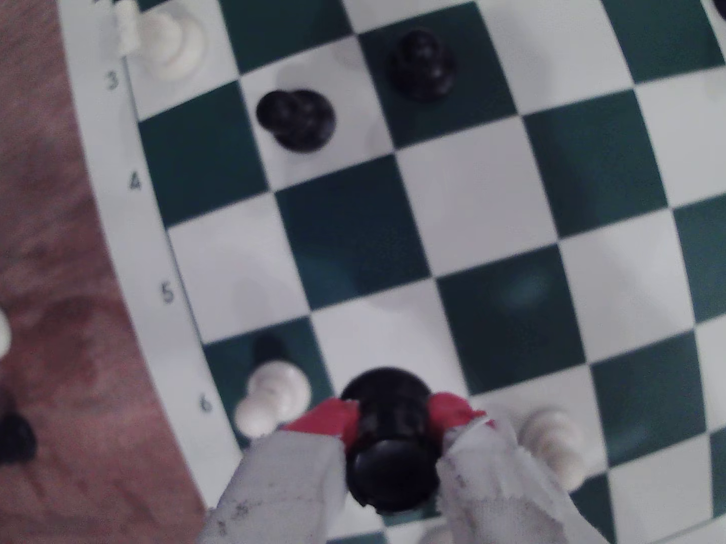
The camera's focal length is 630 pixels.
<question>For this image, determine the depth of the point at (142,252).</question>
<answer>18.5 cm</answer>
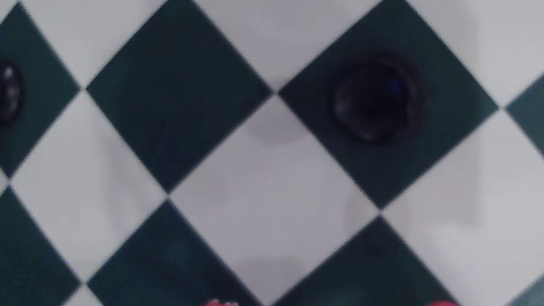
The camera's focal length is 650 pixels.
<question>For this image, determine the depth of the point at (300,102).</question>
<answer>15.0 cm</answer>
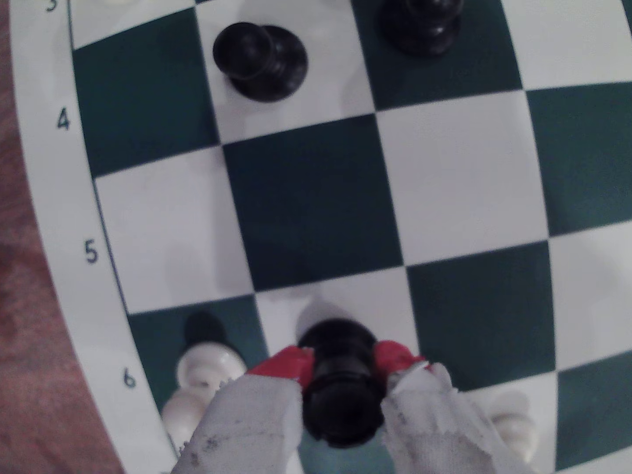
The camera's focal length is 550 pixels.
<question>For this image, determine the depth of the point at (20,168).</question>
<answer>13.2 cm</answer>
